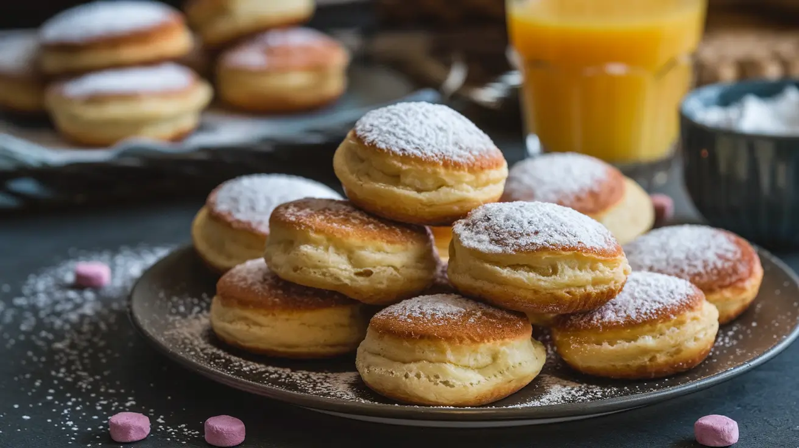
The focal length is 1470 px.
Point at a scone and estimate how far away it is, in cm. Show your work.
Location: (448, 351)
Edge pixels: (359, 351), (545, 353)
Apparent span = √((545 − 359)² + (353 − 351)²) = 186 px
True span ≈ 6.5 cm
Distance = focal length × true span ÷ apparent span = 1470 × 6.5 ÷ 186 = 51.4 cm
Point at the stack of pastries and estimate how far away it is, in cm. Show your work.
Location: (484, 271)
Edge pixels: (197, 243), (756, 291)
Apparent span = √((756 − 197)² + (291 − 243)²) = 561 px
True span ≈ 20.8 cm
Distance = focal length × true span ÷ apparent span = 1470 × 20.8 ÷ 561 = 54.5 cm
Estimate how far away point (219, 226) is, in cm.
62.7
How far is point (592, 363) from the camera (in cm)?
52.6
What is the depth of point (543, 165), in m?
0.642
